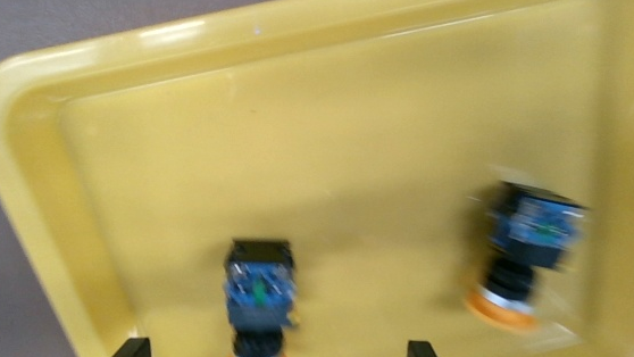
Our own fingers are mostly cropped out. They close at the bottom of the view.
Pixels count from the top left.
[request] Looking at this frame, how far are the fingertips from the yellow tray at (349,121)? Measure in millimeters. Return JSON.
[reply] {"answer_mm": 124}
